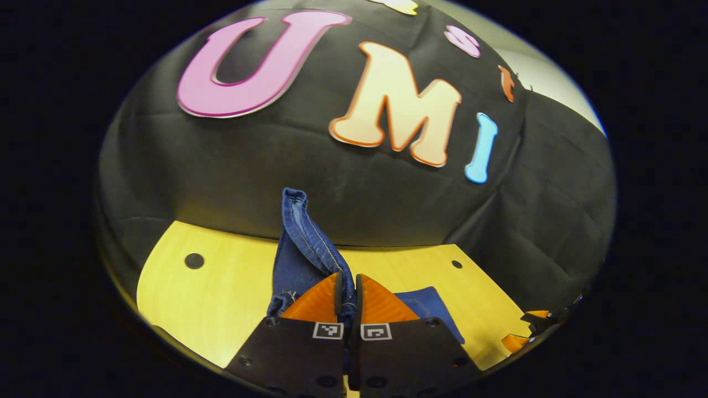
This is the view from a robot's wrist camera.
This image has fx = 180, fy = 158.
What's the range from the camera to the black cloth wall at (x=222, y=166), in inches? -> 11.2
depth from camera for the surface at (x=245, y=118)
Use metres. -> 0.244
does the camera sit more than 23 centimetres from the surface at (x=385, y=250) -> yes
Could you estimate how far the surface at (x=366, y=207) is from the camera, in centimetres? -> 42.9
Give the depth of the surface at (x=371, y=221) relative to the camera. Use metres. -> 0.464
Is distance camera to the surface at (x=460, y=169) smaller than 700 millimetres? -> yes
